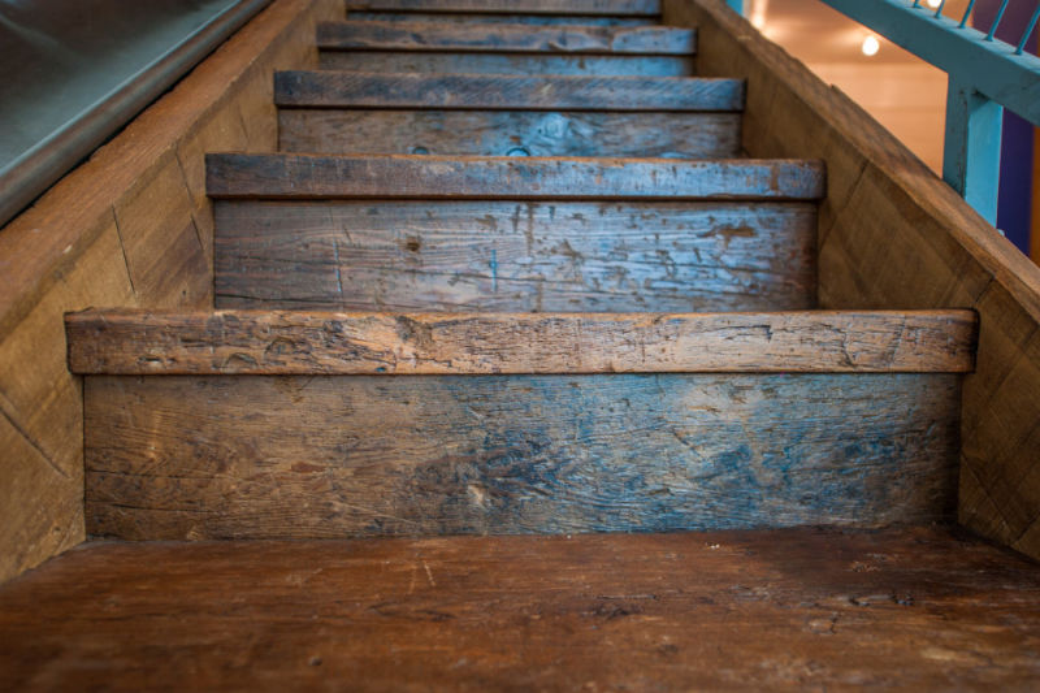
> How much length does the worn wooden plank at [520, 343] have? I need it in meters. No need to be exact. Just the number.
0.85
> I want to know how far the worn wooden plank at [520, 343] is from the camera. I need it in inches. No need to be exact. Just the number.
32
